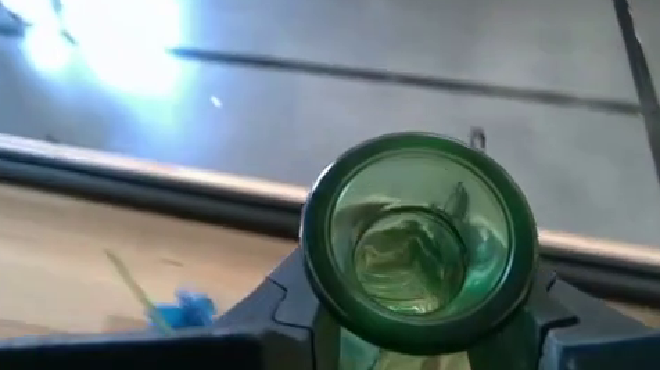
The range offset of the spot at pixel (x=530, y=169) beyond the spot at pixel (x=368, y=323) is 1363 millimetres.
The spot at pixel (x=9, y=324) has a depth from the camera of 282 millimetres.
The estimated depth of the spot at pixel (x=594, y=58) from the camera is 1829 millimetres.
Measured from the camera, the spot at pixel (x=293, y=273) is 79 millimetres away.
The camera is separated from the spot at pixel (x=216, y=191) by 330 millimetres.
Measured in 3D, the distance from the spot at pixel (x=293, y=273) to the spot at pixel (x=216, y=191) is 262 millimetres.
